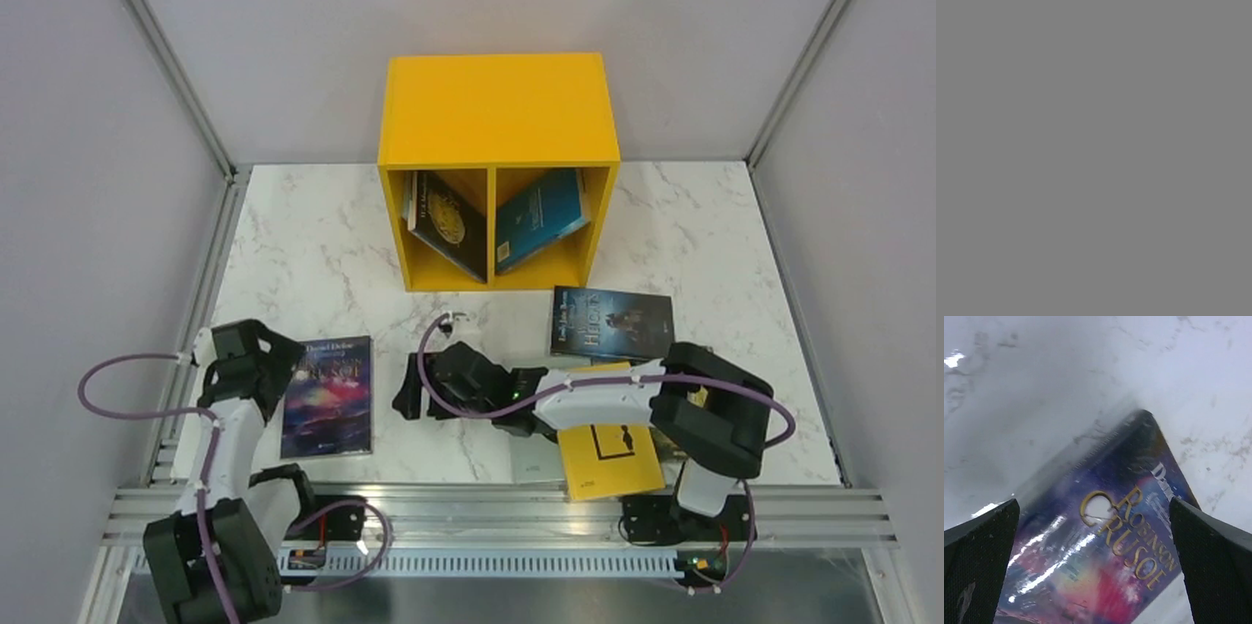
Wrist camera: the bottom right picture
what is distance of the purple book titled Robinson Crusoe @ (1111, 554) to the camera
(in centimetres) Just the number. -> 18.7
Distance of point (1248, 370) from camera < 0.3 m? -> yes
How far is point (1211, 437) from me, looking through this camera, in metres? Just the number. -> 0.224
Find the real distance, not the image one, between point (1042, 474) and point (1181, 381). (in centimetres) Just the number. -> 12.6
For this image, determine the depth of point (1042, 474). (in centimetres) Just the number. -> 16.6
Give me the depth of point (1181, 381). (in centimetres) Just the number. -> 19.2
